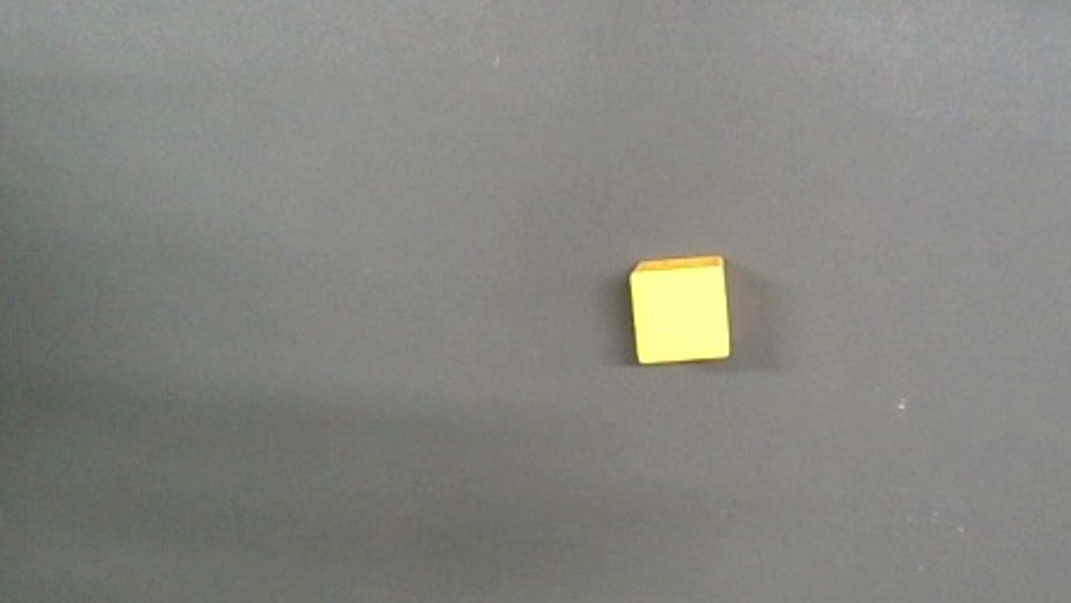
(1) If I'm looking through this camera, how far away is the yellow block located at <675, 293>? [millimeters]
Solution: around 496 mm
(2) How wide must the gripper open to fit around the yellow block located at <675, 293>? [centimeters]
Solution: around 4.9 cm
